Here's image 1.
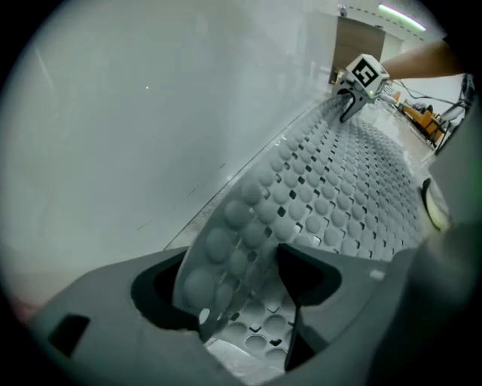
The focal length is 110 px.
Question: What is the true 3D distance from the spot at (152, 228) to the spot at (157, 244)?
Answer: From the spot at (152, 228) to the spot at (157, 244) it is 1.0 inches.

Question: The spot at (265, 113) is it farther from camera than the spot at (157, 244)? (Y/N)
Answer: Y

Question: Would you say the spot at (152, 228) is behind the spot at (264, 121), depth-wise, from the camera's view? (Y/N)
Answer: N

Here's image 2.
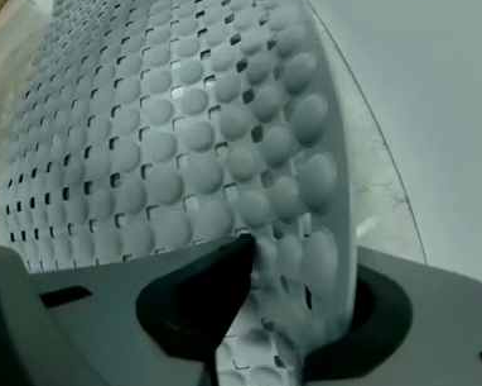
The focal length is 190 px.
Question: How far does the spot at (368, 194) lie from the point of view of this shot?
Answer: The depth of the spot at (368, 194) is 5.0 inches.

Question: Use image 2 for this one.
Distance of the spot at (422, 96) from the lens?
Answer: From where the picture was taken, the spot at (422, 96) is about 2.6 inches away.

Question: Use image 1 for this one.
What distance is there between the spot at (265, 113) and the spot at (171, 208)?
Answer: The 3D distance between the spot at (265, 113) and the spot at (171, 208) comes to 6.6 inches.

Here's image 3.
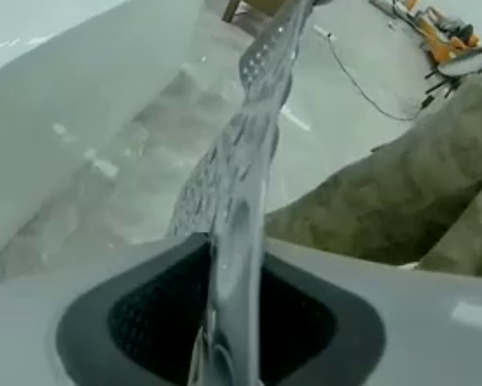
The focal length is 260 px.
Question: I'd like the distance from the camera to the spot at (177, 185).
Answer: The distance between the lens and the spot at (177, 185) is 37.1 inches.

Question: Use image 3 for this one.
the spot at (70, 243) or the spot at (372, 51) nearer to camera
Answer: Comparing the spot at (70, 243) with the spot at (372, 51), the nearer to the camera is the spot at (70, 243).

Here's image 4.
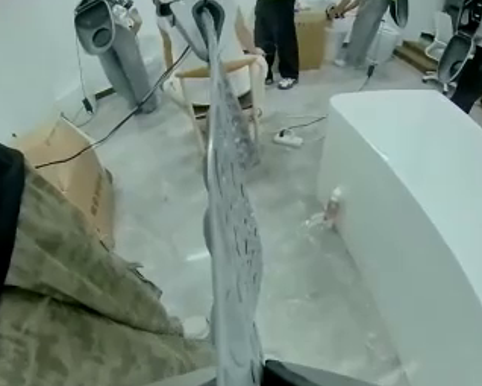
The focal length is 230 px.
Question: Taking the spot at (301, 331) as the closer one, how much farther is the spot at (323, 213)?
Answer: In this image, the spot at (323, 213) is behind the spot at (301, 331) by roughly 15.5 inches.

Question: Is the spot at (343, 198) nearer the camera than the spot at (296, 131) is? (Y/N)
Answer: Y

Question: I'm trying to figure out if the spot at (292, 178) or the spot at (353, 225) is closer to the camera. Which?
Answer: Depth-wise, of the spot at (292, 178) and the spot at (353, 225), the nearer is the spot at (353, 225).

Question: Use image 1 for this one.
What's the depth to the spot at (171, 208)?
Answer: The image puts the spot at (171, 208) at a depth of 4.0 inches.

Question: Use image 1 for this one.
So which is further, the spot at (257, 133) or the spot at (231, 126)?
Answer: Checking the spot at (257, 133) against the spot at (231, 126), the farther from the camera turns out to be the spot at (257, 133).

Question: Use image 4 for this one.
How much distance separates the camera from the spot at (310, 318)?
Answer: Relative to the camera, the spot at (310, 318) sits at a depth of 34.8 inches.

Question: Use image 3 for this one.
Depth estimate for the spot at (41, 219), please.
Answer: From the lens, the spot at (41, 219) is about 27.7 inches away.

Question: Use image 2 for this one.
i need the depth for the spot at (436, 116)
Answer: The distance from the camera to the spot at (436, 116) is 2.4 inches.

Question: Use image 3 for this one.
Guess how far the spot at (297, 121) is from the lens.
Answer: The distance between the lens and the spot at (297, 121) is 52.8 inches.

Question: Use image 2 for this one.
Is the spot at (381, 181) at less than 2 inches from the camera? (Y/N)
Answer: N

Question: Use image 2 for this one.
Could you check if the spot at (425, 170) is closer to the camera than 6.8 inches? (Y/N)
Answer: Y

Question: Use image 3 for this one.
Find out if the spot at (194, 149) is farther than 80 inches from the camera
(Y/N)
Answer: N

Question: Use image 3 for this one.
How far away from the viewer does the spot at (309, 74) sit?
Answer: The camera sees the spot at (309, 74) at a depth of 62.6 inches.

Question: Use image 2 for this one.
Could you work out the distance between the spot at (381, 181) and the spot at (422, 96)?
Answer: Going straight from the spot at (381, 181) to the spot at (422, 96) covers 2.7 inches.

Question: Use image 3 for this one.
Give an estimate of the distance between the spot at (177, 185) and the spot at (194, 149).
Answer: The straight-line distance between the spot at (177, 185) and the spot at (194, 149) is 6.9 inches.

